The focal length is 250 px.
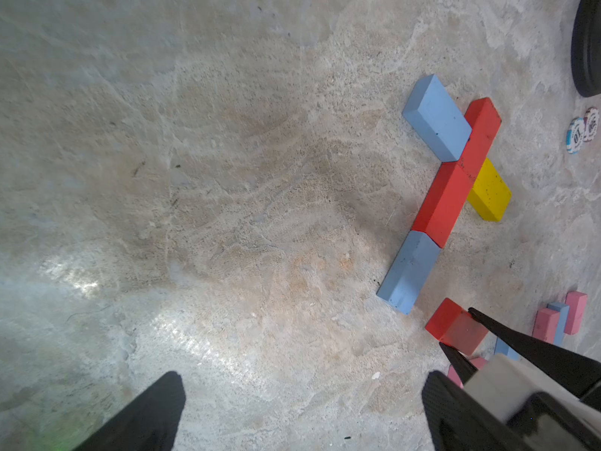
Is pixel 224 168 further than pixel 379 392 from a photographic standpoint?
No

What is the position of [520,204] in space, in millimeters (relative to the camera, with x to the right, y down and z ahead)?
(236, -21, 266)

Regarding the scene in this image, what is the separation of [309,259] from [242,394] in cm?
9.1

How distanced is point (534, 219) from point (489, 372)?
0.271 m

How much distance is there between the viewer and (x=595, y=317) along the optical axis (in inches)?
16.54

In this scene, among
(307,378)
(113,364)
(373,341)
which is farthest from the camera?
(373,341)

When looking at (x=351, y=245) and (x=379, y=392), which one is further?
(x=379, y=392)

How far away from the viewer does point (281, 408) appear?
6.78 inches

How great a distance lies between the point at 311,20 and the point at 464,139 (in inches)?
5.44

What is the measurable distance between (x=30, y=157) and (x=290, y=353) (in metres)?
0.163

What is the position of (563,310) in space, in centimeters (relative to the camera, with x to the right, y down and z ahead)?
(35.7, 10.8, 33.0)

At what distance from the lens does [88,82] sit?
0.359 feet

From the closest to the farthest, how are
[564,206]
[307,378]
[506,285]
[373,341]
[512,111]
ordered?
1. [307,378]
2. [373,341]
3. [512,111]
4. [506,285]
5. [564,206]

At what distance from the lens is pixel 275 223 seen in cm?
15.3

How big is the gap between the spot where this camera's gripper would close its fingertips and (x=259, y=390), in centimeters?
9.0

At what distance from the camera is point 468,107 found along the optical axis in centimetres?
21.0

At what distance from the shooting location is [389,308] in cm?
20.5

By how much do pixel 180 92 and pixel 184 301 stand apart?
0.099 metres

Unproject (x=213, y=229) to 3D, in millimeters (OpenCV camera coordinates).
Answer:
(-47, 2, 138)

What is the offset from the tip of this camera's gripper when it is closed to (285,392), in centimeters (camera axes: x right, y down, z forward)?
(-1.2, 5.5, 7.9)

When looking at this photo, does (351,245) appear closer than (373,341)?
Yes

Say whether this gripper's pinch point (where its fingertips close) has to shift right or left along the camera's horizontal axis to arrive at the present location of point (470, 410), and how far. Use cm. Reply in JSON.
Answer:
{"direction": "right", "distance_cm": 4.6}

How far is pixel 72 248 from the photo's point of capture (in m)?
0.114

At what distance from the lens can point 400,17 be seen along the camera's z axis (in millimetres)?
170

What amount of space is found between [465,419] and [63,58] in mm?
186

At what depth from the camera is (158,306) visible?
131mm

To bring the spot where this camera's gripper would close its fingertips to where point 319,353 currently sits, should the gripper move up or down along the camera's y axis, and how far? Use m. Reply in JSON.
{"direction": "down", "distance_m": 0.033}
